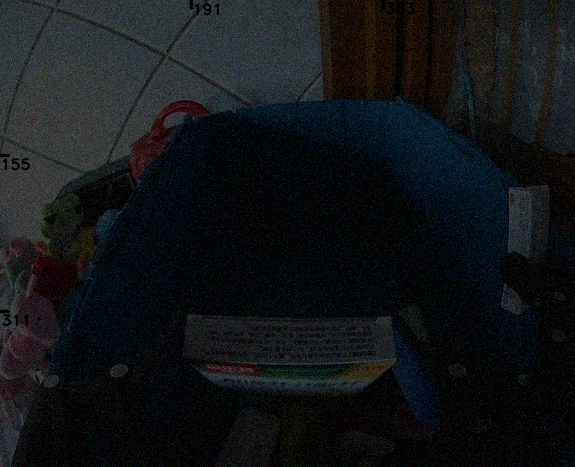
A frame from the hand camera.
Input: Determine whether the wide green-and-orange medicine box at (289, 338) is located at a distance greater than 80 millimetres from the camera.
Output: yes
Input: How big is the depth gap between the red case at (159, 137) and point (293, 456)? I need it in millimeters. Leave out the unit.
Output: 355
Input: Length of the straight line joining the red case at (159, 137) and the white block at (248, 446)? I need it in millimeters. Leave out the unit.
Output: 624
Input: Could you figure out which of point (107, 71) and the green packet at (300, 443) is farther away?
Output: point (107, 71)
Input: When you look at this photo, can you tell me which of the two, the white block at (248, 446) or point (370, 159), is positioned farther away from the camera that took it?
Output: point (370, 159)
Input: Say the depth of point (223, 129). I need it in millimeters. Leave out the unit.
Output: 449
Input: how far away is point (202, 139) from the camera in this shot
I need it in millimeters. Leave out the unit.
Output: 430
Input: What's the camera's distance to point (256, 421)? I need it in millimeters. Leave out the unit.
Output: 226
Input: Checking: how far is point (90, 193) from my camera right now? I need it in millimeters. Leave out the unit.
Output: 563
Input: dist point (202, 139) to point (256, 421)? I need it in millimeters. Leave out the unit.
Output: 429
